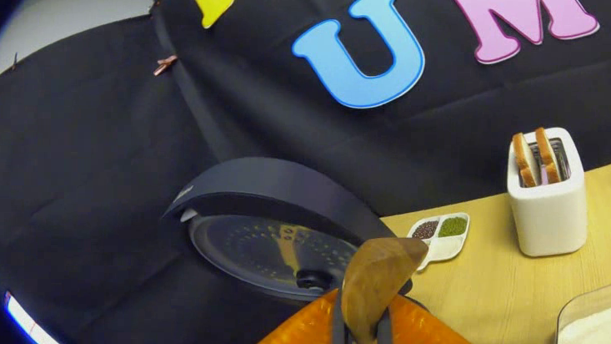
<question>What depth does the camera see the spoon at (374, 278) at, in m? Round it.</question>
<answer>Around 0.10 m.</answer>
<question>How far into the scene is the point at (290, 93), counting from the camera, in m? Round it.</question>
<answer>Around 0.77 m.</answer>
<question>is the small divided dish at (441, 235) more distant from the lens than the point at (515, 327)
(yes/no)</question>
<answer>Yes.</answer>
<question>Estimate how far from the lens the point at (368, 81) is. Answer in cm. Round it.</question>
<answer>Around 64 cm.</answer>
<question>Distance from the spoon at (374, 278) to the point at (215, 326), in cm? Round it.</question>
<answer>Around 122 cm.</answer>
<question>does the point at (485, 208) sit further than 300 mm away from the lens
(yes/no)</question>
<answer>Yes.</answer>
